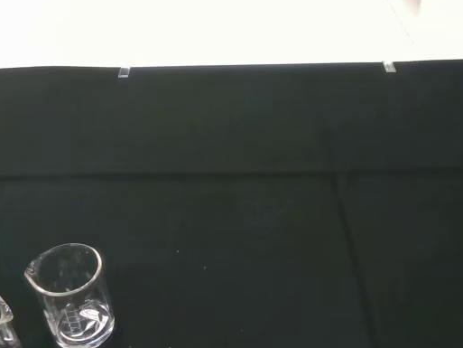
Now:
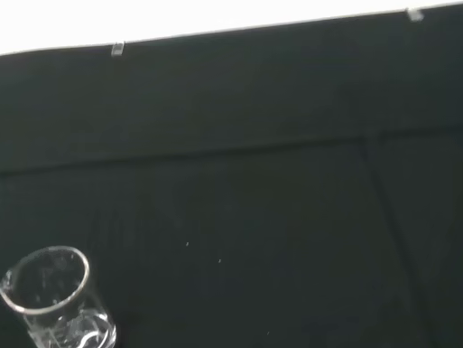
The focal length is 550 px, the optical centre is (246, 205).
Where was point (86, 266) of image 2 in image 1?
[99, 261]
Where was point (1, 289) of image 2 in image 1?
[26, 274]
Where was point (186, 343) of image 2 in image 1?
[172, 333]
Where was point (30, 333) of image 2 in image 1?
[45, 312]
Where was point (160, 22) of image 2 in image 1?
[163, 52]
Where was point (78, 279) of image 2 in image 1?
[90, 272]
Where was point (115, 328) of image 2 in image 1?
[113, 317]
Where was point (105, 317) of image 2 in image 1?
[106, 307]
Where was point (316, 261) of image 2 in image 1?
[285, 274]
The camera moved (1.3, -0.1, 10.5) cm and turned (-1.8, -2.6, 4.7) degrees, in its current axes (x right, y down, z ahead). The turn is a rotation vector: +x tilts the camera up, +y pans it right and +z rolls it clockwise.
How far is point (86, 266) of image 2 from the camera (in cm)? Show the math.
In image 1: (99, 261)
Lens distortion: small
With the camera's turn undone = (99, 261) rotated by (1.8, 2.6, -4.7) degrees = (130, 254)
Parallax in x = 130 - 86 = 44 px
Pixels from centre = 130 - 246 = -116 px
Depth = (focal length * move right - pixels from centre * move ahead) / parallax = (550 * 1.3 - (-116) * 10.5) / 44 = (715 - (-1218)) / 44 = 1933 / 44 = 43.9 cm
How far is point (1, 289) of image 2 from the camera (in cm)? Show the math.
In image 1: (26, 274)
Lens distortion: small
With the camera's turn undone = (26, 274) rotated by (1.8, 2.6, -4.7) degrees = (61, 272)
Parallax in x = 61 - 1 = 60 px
Pixels from centre = 61 - 246 = -185 px
Depth = (focal length * move right - pixels from centre * move ahead) / parallax = (550 * 1.3 - (-185) * 10.5) / 60 = (715 - (-1942.5)) / 60 = 2657.5 / 60 = 44.3 cm
